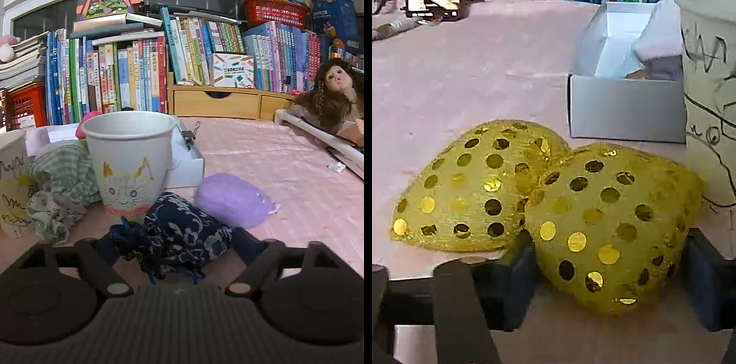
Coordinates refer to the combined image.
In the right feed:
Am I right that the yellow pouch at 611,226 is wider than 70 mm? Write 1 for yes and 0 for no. 0
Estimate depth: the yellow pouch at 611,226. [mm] Approximately 128 mm.
